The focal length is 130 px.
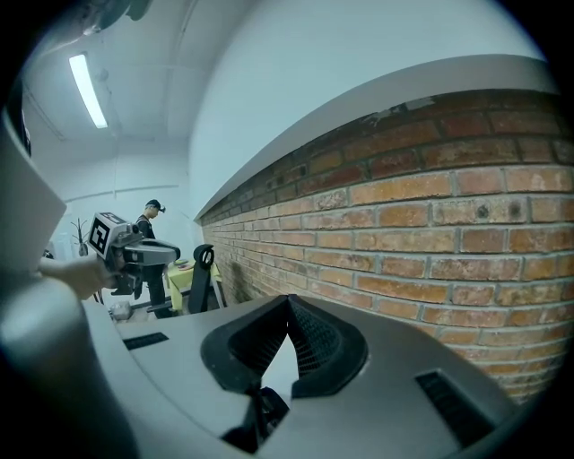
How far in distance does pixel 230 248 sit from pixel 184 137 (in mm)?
2766

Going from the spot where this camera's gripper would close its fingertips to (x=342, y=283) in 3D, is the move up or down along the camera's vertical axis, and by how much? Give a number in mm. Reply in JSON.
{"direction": "down", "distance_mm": 113}

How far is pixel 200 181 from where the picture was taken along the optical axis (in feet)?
3.742

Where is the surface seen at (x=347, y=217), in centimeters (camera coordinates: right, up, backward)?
(15.9, 3.4, -35.3)

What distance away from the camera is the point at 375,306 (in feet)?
1.025

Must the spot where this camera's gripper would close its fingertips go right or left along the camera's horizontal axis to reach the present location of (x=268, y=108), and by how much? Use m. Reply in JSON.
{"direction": "left", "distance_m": 0.050}

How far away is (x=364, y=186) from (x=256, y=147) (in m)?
0.329

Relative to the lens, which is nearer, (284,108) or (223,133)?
(284,108)

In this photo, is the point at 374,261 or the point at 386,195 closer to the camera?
the point at 386,195

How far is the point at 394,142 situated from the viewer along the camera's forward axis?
0.754ft

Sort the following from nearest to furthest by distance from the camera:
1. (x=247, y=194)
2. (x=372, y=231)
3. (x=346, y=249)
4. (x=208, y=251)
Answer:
(x=372, y=231) → (x=346, y=249) → (x=247, y=194) → (x=208, y=251)

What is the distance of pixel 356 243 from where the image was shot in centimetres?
34.2

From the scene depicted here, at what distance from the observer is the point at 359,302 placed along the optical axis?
1.143 ft

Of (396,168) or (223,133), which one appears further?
(223,133)

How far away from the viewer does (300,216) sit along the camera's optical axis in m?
0.481

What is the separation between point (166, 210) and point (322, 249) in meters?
2.784

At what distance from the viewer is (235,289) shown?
1.210 metres

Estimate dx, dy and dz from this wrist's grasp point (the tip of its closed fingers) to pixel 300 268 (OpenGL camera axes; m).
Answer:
(0.049, -0.098, -0.408)

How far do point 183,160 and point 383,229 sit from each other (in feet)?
10.474

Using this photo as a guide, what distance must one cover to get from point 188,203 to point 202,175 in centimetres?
159.3

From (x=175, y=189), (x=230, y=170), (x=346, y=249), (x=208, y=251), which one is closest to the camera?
(x=346, y=249)

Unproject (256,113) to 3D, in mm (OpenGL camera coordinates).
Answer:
(-105, 368, -345)

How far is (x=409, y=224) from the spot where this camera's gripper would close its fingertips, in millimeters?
310

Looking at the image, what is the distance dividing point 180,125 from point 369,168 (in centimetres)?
303.5

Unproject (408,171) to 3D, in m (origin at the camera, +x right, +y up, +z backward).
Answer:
(0.258, 0.126, -0.224)

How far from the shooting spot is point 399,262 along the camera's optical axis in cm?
26.4

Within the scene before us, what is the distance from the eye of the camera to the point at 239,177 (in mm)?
577
